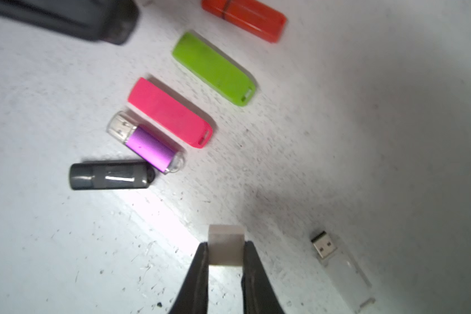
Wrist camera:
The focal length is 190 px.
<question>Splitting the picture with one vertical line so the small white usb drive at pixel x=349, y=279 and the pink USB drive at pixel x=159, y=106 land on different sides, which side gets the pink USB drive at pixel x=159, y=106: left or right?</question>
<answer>left</answer>
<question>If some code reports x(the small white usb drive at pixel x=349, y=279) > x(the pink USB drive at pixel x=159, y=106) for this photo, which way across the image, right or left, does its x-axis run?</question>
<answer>right</answer>
